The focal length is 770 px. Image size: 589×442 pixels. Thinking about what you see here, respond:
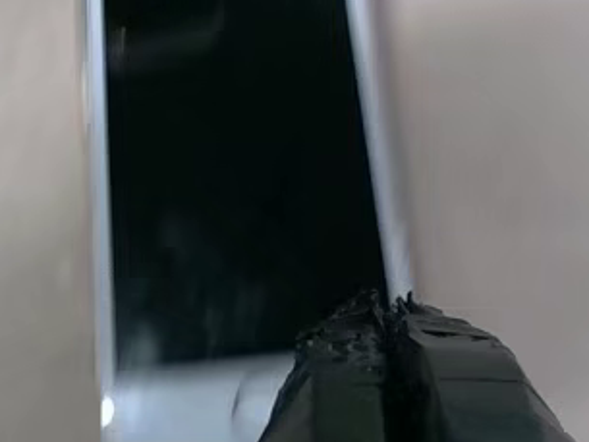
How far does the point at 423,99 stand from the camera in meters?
0.157

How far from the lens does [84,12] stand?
0.537ft

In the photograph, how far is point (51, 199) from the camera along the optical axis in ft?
0.503

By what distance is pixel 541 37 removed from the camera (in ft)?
0.537

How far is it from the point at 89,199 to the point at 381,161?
5.8 centimetres

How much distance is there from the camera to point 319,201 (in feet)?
0.483

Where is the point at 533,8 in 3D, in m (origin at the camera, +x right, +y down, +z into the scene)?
(0.051, -0.045, 0.166)

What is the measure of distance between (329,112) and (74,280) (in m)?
0.060

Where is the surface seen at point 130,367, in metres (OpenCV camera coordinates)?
(-0.030, 0.027, 0.140)

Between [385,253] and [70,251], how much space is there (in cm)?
6.1

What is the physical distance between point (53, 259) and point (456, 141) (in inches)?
3.28

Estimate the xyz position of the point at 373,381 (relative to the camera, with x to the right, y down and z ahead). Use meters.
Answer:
(0.008, 0.015, 0.072)

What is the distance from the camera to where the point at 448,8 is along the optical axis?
16.5 cm

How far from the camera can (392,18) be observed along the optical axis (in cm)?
16.3

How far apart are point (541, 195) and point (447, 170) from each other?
2.0cm

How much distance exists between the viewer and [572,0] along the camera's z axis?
166 mm

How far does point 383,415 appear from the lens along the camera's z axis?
68mm

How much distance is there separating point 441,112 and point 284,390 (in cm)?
9.2
